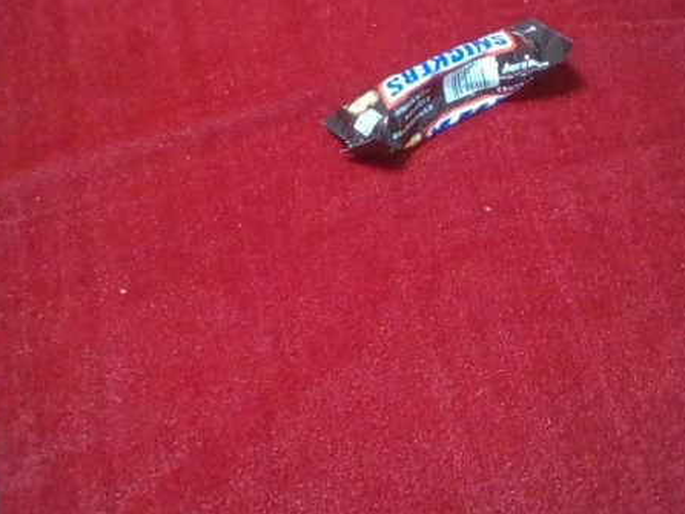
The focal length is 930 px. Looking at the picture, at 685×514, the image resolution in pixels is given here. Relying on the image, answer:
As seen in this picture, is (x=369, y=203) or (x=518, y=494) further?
(x=369, y=203)

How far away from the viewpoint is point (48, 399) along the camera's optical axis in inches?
14.81

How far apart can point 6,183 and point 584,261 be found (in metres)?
0.261

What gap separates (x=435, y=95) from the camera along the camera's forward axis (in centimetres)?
42.8

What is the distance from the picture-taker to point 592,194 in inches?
16.61

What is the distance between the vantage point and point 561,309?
39.5cm

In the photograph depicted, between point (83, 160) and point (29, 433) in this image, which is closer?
point (29, 433)

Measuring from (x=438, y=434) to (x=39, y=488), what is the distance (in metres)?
0.154

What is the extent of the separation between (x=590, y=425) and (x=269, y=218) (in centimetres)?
16.0

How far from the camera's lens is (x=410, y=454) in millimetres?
366

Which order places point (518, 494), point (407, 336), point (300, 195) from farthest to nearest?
1. point (300, 195)
2. point (407, 336)
3. point (518, 494)

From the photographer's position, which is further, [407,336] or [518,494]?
[407,336]

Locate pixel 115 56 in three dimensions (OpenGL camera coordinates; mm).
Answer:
(-113, 101, -462)

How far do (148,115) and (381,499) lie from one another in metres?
0.210

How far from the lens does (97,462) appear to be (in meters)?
0.364

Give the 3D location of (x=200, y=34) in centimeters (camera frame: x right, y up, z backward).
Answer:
(-7.2, 11.3, -46.9)

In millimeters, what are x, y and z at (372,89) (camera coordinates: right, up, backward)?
(14, 77, -424)

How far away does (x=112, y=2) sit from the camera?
1.575ft

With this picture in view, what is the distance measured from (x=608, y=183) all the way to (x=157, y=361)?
214mm

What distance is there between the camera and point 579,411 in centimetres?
37.4

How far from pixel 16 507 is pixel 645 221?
285mm

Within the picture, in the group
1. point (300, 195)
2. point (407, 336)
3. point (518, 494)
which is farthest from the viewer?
point (300, 195)

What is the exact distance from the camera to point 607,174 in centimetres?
42.7
